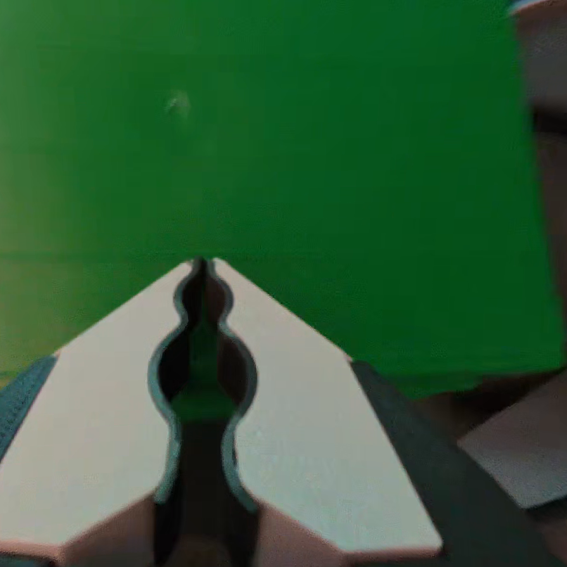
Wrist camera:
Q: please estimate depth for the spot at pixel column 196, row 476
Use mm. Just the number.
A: 295
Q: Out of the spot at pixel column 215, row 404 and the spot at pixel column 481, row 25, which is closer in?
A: spot at pixel column 215, row 404
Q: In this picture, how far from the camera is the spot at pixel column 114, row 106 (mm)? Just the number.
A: 148
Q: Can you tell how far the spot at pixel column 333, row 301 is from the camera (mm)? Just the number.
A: 157
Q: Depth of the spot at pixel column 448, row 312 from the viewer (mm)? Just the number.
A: 168
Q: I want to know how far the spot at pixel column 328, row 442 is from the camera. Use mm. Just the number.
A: 79
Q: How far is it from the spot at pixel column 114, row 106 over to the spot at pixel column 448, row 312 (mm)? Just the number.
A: 119
